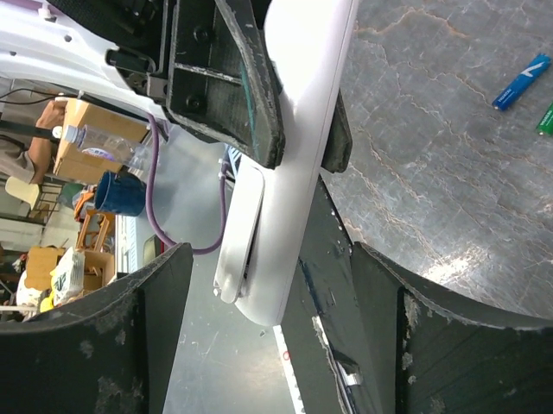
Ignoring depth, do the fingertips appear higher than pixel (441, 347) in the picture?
Yes.
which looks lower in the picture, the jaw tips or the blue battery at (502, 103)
The jaw tips are lower in the picture.
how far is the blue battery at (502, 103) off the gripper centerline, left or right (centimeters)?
Laterally, the blue battery at (502, 103) lies away from the gripper tips by 17.2 cm to the right.
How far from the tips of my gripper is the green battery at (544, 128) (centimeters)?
The gap from the gripper tips to the green battery at (544, 128) is around 21.0 cm.
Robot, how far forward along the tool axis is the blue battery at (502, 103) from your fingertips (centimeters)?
Looking down the gripper's axis, the fingertips are behind the blue battery at (502, 103) by 13.3 cm.
